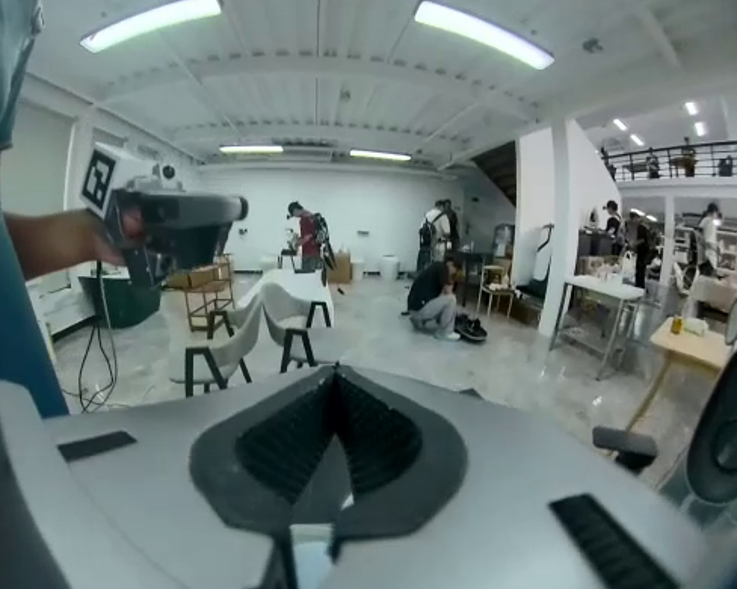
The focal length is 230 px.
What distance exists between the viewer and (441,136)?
3.369 metres

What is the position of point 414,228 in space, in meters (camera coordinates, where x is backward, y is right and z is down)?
(-5.349, 1.142, -1.569)

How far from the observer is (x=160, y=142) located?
2.421 m

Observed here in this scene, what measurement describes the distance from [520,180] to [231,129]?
467.6 centimetres

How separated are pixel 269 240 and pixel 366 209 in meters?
2.379

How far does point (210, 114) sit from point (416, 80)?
2.947 meters

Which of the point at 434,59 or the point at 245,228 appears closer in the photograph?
the point at 434,59

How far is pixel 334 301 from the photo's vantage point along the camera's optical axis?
3542 mm

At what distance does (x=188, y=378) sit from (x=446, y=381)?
1771 millimetres

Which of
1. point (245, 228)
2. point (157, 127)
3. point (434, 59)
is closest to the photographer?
point (434, 59)

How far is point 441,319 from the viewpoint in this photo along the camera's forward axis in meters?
2.452

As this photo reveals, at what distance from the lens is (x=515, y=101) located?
1.946m

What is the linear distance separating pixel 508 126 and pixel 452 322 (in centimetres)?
282.0

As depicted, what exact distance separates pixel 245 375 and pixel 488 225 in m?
6.509

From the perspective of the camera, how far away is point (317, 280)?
2546mm

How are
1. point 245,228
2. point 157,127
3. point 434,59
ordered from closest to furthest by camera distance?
point 434,59 < point 157,127 < point 245,228

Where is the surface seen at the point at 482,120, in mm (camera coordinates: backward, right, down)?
(-2587, 1754, -2443)

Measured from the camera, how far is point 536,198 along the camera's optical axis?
2.860 meters

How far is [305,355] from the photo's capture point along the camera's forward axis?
1.248 metres

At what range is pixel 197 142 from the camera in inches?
117.88

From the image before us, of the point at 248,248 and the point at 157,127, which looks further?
the point at 248,248

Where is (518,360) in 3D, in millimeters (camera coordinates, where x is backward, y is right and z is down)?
(-2100, 1494, 683)

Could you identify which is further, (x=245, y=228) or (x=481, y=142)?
(x=245, y=228)
